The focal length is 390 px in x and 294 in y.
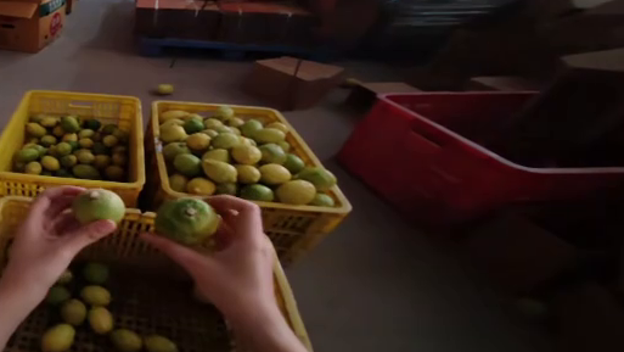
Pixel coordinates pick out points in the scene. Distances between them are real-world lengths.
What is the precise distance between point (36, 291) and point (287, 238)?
784 millimetres

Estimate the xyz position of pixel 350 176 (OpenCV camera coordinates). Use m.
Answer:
(0.113, -0.001, 1.596)

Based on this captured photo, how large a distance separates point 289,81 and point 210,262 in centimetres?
152.9

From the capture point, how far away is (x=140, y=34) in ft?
6.132

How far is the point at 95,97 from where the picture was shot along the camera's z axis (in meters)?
1.064

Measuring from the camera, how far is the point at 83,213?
1.050ft

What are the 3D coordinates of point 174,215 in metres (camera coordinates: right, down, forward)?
(-0.097, 0.051, 0.351)

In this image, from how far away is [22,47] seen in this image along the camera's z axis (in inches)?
60.26

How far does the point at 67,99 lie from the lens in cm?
100.9

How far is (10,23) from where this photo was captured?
4.471 ft

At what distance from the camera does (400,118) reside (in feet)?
4.876

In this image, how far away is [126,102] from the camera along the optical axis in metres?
1.107

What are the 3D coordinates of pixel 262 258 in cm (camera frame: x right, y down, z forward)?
(-3.4, 8.8, 36.8)

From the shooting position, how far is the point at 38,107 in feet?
3.141
